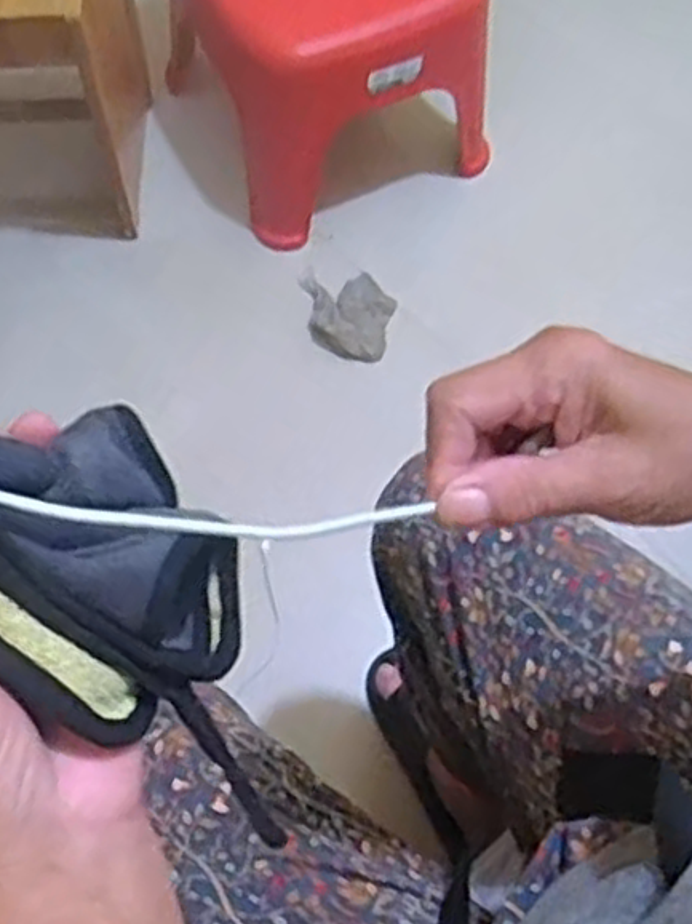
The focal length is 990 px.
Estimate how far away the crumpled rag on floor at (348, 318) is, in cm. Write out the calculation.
Edges: (309, 311), (397, 311)
Actual span ≈ 12.1 cm
Span in pixels = 397 − 309 = 88 px
Distance from the camera = focal length × actual span ÷ span in pixels = 990 × 12.1 ÷ 88 = 136.1 cm
